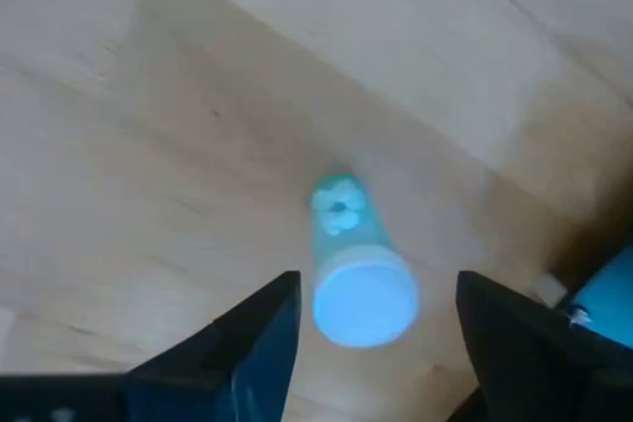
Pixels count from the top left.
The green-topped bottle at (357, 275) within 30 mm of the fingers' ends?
Yes
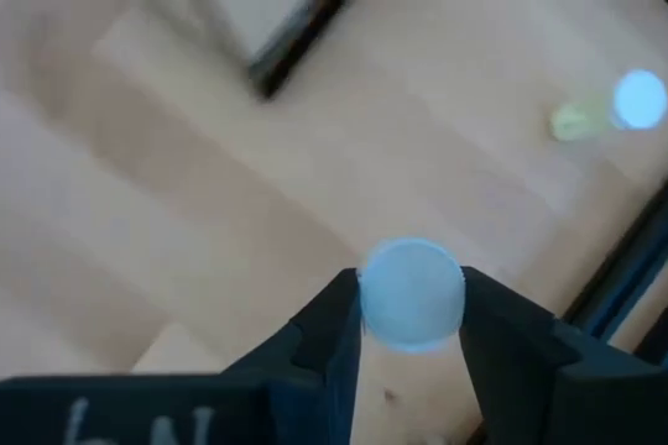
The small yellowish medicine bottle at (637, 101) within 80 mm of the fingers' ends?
No
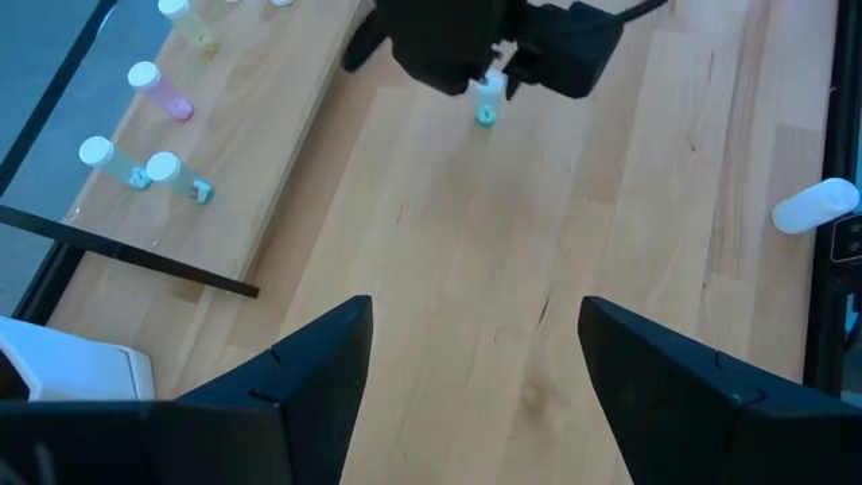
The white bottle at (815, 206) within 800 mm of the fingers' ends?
Yes
